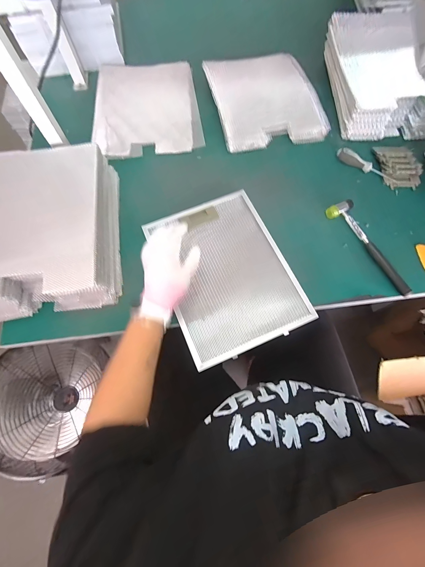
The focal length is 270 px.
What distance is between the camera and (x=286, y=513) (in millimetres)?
223

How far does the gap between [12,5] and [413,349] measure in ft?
5.129

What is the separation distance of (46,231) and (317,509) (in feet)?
2.215

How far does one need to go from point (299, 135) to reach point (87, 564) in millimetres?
828

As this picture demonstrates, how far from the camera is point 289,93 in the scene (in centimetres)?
70.7

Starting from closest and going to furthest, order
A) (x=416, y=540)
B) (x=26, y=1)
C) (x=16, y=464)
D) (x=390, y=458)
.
(x=416, y=540), (x=390, y=458), (x=26, y=1), (x=16, y=464)

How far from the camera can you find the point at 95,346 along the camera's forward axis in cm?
105.3

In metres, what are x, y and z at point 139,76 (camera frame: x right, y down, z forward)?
(-0.199, -0.565, 0.727)

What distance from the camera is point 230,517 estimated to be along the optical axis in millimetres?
222

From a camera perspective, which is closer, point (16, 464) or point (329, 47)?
point (329, 47)

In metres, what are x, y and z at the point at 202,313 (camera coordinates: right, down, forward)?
(-0.021, 0.059, 0.532)

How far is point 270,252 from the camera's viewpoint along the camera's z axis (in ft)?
1.898

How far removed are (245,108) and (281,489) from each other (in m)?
0.794

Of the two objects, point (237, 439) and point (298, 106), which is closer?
point (237, 439)

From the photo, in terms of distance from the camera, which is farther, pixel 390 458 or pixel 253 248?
pixel 253 248

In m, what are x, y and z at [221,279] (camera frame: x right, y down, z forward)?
(0.020, -0.008, 0.561)

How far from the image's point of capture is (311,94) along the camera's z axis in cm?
71.4

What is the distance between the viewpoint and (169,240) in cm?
48.3

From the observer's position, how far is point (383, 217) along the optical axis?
0.618 m

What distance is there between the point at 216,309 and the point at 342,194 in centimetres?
42.3

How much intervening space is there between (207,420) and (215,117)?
0.727m

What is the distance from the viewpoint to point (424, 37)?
10.32 inches

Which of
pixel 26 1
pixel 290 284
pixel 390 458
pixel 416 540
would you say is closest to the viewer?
pixel 416 540
